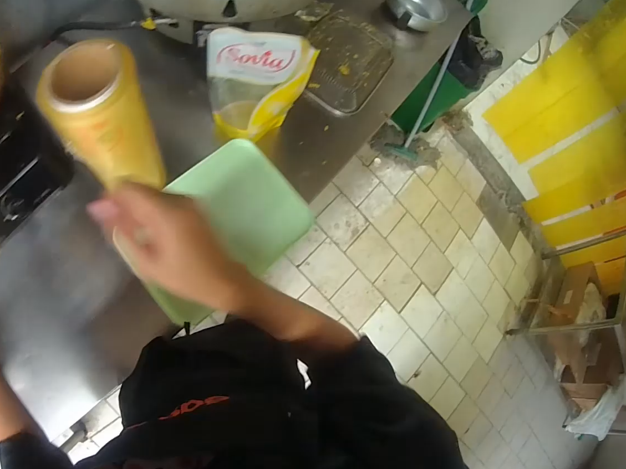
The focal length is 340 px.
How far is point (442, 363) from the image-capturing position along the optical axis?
1610 mm

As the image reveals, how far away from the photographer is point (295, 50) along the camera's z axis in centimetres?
40.8

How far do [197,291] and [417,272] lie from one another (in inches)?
60.32

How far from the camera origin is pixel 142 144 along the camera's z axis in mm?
411

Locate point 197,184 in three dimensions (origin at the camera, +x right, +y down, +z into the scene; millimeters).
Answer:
(-199, -86, 562)

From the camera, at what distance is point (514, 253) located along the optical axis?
73.55 inches

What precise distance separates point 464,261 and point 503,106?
0.858 m

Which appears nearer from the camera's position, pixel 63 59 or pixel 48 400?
pixel 63 59

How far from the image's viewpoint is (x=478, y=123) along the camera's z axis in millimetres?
2011

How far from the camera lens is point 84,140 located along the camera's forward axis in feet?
0.985

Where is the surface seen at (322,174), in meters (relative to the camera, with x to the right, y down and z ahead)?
(0.020, -0.115, 0.655)

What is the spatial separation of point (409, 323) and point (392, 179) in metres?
0.714

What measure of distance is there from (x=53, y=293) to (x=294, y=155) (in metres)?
0.547

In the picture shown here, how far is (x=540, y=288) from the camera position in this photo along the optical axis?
1.872 meters

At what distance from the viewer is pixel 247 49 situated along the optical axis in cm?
40.3

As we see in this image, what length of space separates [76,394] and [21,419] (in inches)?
11.06

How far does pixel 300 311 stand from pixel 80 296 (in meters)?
0.466

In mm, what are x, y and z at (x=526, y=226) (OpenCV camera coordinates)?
(1434, -6, 1944)

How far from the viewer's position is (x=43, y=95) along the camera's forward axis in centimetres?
24.4
